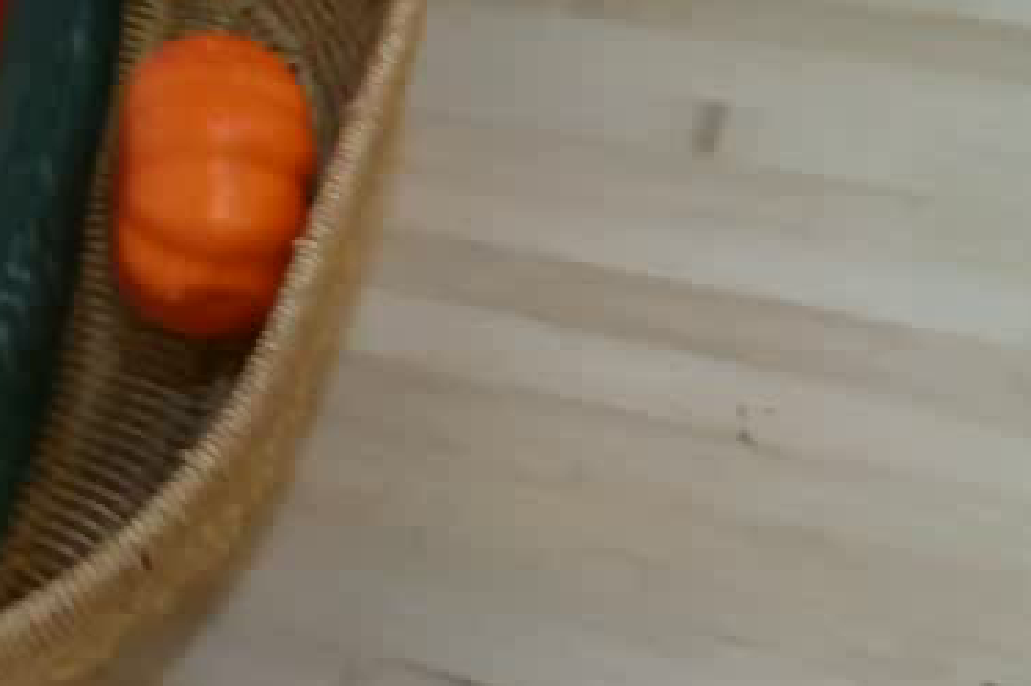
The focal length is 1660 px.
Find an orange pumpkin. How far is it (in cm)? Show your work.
Position in the image: (216, 150)
Opposite edges: (208, 337), (219, 34)
Apparent span = √((219 - 208)² + (337 - 34)²) = 303 px
Actual span ≈ 8.4 cm
Depth = focal length × actual span / apparent span = 1660 × 8.4 / 303 = 46.0 cm
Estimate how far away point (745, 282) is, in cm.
49.6
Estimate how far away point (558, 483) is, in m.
0.475
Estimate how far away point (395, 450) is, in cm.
48.9
